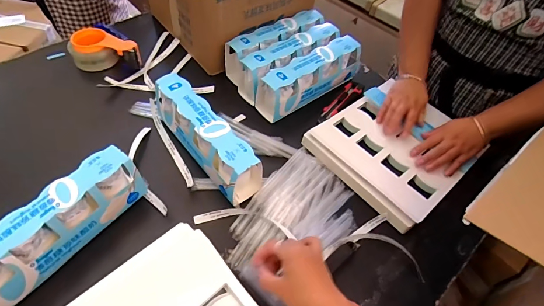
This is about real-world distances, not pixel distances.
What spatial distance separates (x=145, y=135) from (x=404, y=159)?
530mm

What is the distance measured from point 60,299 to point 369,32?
112.0 cm

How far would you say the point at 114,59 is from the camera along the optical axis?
2.503 ft

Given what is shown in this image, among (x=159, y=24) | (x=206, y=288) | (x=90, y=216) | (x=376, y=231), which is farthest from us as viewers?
(x=159, y=24)

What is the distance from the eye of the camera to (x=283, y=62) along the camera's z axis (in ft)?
2.348

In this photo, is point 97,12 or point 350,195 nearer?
point 350,195

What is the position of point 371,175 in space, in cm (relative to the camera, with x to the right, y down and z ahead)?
(19.1, 4.3, 62.7)

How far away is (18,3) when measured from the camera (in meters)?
1.505

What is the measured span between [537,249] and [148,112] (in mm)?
681

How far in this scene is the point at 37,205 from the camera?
0.457 m

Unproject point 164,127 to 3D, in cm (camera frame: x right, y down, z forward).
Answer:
(-22.4, -5.3, 67.9)

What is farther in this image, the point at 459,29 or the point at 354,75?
the point at 354,75

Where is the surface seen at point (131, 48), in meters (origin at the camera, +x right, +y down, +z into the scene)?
(-0.320, -0.237, 0.743)

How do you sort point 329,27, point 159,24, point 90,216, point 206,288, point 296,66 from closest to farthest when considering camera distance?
point 206,288 < point 90,216 < point 296,66 < point 329,27 < point 159,24

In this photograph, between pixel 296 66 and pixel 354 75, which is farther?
pixel 354 75

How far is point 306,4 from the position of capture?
2.717 feet

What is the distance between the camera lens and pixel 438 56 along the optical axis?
70.5cm

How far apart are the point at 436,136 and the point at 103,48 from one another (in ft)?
2.466

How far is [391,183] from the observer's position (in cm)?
62.2

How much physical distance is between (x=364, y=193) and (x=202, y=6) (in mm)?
495

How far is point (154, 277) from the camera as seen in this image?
0.432 meters

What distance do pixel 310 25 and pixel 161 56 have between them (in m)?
0.374

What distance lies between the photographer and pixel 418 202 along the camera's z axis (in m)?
0.607
